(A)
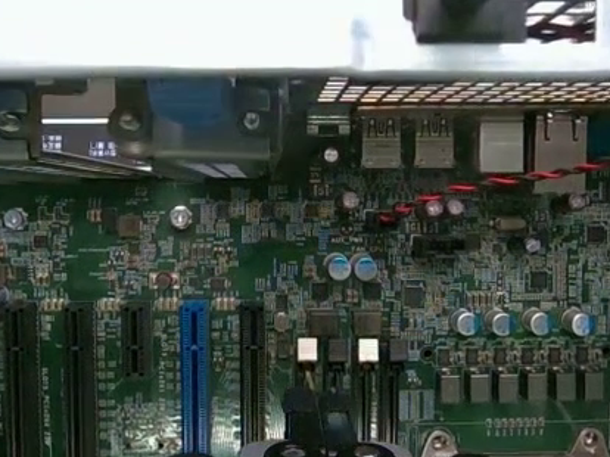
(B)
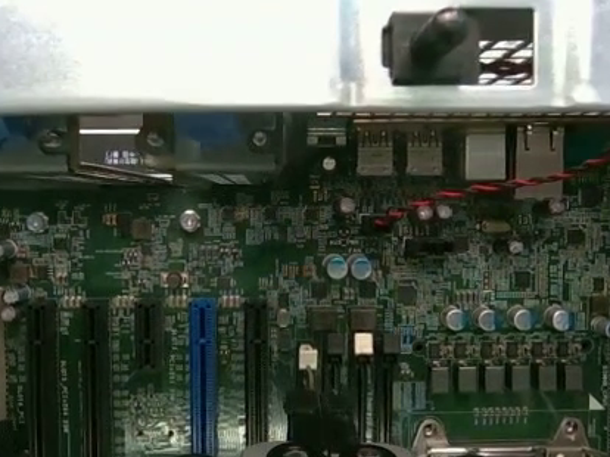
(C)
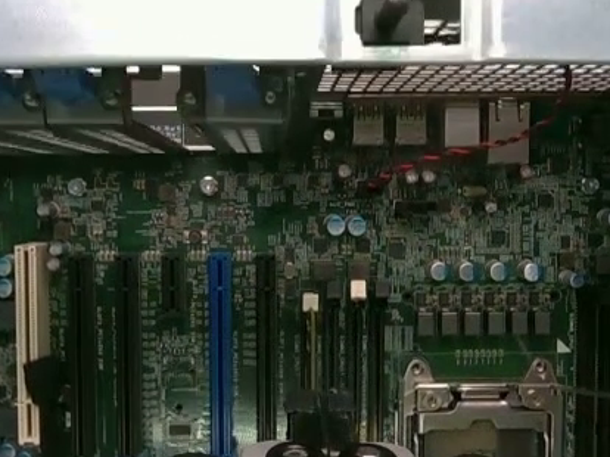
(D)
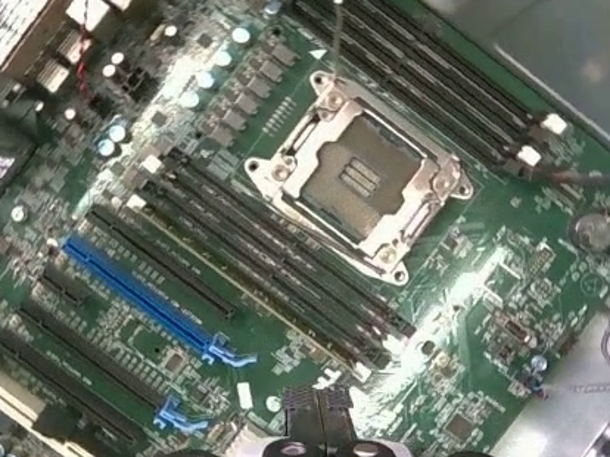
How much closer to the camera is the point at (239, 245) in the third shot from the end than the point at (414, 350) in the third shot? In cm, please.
4.1

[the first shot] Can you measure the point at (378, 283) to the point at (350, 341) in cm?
2.3

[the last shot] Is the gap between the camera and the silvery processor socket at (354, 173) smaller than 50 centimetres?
Yes.

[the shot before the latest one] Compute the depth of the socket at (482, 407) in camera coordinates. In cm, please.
26.2

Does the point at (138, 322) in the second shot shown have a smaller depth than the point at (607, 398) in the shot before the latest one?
Yes.

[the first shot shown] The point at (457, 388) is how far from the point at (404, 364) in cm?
2.0

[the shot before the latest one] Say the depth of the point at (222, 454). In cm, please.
25.3

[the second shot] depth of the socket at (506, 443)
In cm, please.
23.2

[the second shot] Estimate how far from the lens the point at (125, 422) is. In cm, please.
22.4

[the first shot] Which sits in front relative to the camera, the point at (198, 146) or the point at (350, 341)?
point at (198, 146)

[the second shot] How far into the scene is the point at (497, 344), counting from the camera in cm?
23.1

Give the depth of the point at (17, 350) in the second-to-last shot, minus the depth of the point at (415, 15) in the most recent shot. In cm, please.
-5.8

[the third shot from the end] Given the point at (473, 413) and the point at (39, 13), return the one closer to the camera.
point at (39, 13)

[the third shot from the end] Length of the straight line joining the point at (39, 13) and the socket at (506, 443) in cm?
22.6

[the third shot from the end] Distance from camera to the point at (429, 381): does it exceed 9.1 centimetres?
Yes.

